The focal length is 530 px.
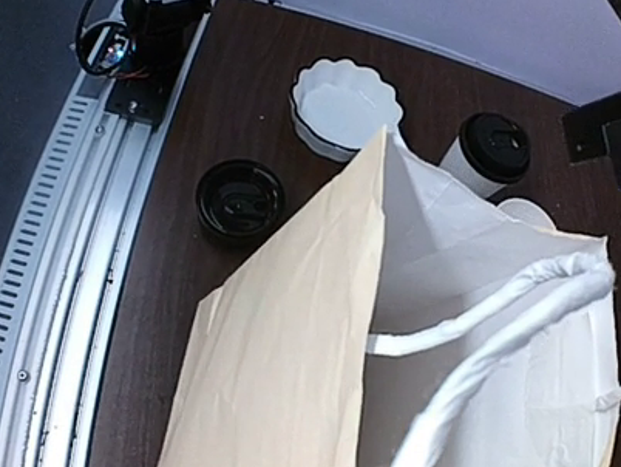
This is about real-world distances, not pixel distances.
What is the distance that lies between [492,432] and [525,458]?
0.021 meters

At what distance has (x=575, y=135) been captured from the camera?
115mm

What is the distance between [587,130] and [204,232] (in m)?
0.458

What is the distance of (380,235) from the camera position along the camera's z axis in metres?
0.149

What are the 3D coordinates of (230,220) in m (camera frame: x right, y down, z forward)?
(-0.080, -0.013, 0.522)

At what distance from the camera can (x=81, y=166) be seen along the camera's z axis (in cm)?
52.7

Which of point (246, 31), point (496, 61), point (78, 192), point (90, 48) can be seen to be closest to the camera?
point (78, 192)

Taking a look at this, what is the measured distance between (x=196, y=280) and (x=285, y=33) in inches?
14.43

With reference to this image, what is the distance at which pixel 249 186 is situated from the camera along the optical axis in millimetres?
538

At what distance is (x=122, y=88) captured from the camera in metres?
0.570

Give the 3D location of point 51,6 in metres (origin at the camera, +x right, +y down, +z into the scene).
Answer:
(-0.351, -0.295, 0.598)

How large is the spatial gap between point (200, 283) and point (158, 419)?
14.0 cm

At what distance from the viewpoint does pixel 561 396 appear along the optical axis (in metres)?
0.196

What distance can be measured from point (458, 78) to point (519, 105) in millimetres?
110

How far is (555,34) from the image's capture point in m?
0.738

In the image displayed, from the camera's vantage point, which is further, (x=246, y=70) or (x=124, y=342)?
(x=246, y=70)

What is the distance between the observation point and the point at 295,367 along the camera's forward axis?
0.165 meters

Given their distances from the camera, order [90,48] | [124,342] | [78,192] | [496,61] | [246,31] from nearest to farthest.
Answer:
[124,342] < [78,192] < [90,48] < [246,31] < [496,61]

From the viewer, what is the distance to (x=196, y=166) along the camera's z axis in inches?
22.23

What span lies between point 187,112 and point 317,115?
6.08 inches

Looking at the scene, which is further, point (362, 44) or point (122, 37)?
point (362, 44)

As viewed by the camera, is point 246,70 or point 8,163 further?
point 246,70

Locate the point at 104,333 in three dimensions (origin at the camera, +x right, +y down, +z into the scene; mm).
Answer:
(-197, 94, 468)
